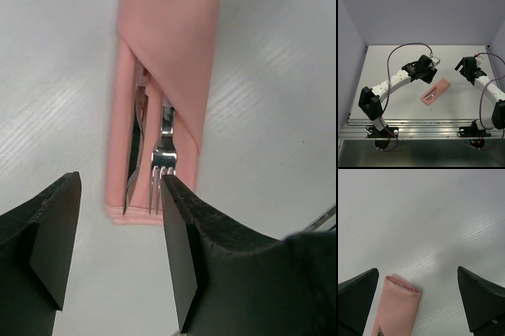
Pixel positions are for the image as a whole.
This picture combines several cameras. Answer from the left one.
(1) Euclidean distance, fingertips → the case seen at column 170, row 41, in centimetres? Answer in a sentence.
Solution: Right now, the case seen at column 170, row 41 is 16.0 cm from the gripper tips.
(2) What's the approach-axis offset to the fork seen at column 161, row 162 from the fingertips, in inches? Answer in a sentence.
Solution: The approach depth from the fingertips to the fork seen at column 161, row 162 is about 3.6 in.
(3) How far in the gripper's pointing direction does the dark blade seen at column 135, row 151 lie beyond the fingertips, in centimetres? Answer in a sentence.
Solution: In the pointing direction, the distance still to close between the jaws and the dark blade seen at column 135, row 151 is 9.8 cm.
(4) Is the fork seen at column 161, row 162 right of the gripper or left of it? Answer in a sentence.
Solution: Compared with the jaws, the fork seen at column 161, row 162 is off to the right.
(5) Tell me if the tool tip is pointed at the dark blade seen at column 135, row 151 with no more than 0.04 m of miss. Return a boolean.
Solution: false
